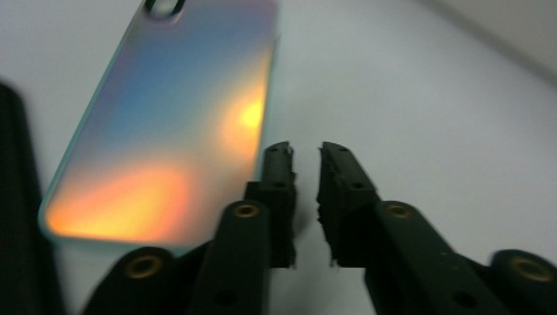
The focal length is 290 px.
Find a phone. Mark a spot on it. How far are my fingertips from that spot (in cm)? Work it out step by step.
Where the fingertips would meet: pixel (304, 174), depth ≈ 11.2 cm
Phone: pixel (156, 167), depth ≈ 11.4 cm
Forward = object depth - fingertip depth = 11.4 - 11.2 = 0.2 cm
Right of the fingertips ≈ -5.9 cm
Down from the fingertips ≈ -0.3 cm
Distance = √(forward² + right² + down²) = √(0.2² + (-5.9)² + (-0.3)²) = 5.9 cm
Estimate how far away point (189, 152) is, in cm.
12.0
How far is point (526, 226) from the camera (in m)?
0.128
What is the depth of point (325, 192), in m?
0.092
